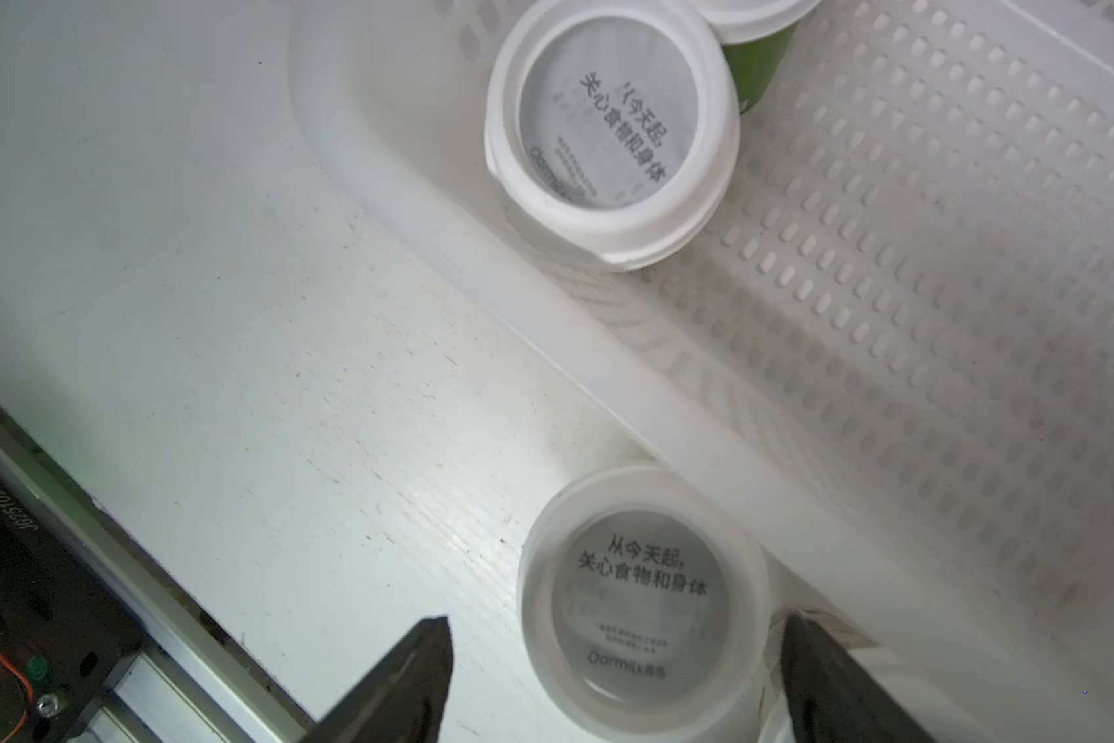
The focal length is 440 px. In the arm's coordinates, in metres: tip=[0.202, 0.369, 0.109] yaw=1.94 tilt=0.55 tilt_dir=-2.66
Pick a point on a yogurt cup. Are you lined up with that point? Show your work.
Yogurt cup: at (610, 96)
Where the gripper would land: (617, 590)
Gap right in the image ≈ -0.001 m
Gap up in the image ≈ 0.131 m
Image right, in the arm's axes = (cos(yaw), sin(yaw)) = (cos(1.94), sin(1.94)) = (-0.361, 0.933)
Image up, in the arm's axes = (-sin(yaw), cos(yaw)) = (-0.933, -0.361)
Move = gap right * image right + gap up * image up = -0.001 * (-0.361, 0.933) + 0.131 * (-0.933, -0.361) = (-0.122, -0.048) m
Target = tip + move = (0.202, 0.369) + (-0.122, -0.048) = (0.080, 0.321) m
Distance to move = sqrt((-0.122)^2 + (-0.048)^2) = 0.131 m
Lined up (within 0.02 m)? 0.131 >= 0.02, so no
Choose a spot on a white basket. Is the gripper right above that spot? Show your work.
White basket: at (926, 359)
Where the gripper would land: (617, 590)
Gap right in the image ≈ 0.129 m
Gap up in the image ≈ 0.071 m
Image right, in the arm's axes = (cos(yaw), sin(yaw)) = (cos(1.94), sin(1.94)) = (-0.361, 0.933)
Image up, in the arm's axes = (-sin(yaw), cos(yaw)) = (-0.933, -0.361)
Move = gap right * image right + gap up * image up = 0.129 * (-0.361, 0.933) + 0.071 * (-0.933, -0.361) = (-0.113, 0.095) m
Target = tip + move = (0.202, 0.369) + (-0.113, 0.095) = (0.089, 0.464) m
Distance to move = sqrt((-0.113)^2 + 0.095^2) = 0.148 m
Lined up (within 0.02 m)? 0.148 >= 0.02, so no
